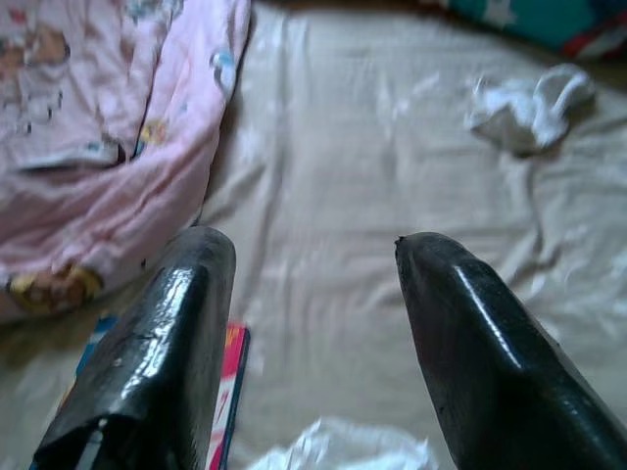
Is it the case that pixel (534, 210) is closer to the camera than the book at (227, 393)? Answer yes or no. no
Is it the case that pixel (203, 287) is closer to the camera than pixel (581, 143)? Answer yes or no. yes
Is it the case that pixel (160, 230) is closer to the camera than pixel (205, 404)? Answer yes or no. no
What's the camera depth reading for pixel (346, 260)? Roughly is fine. Spell it out. forty-four centimetres
What distance separates pixel (181, 147) from the camera? Roughly is fine. Spell it out. forty-nine centimetres
Could you tell me how far apart the book at (227, 393) and pixel (346, 260) really are? Roughly is fine. Spell it out. eighteen centimetres
